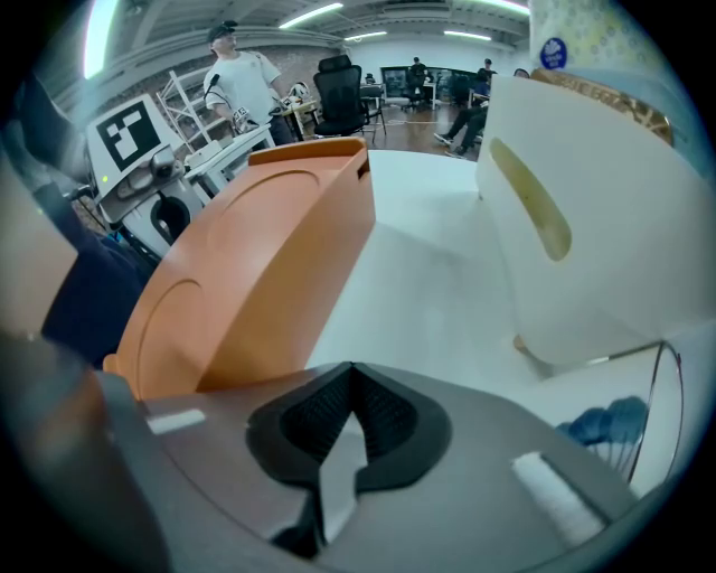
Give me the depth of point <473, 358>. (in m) 0.123
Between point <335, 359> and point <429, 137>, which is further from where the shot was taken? point <429, 137>
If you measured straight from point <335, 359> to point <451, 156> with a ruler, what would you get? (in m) 2.422
